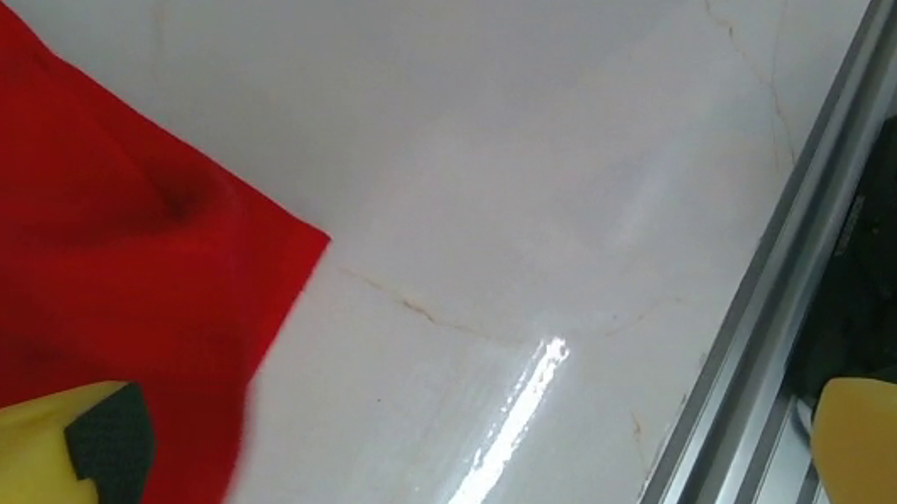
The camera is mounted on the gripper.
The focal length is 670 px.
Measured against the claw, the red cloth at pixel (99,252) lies left.
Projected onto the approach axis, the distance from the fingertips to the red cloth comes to 10 centimeters.
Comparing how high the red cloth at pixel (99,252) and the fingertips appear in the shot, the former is higher.
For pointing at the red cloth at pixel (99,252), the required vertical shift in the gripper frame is down.
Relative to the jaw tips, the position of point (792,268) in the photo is higher.
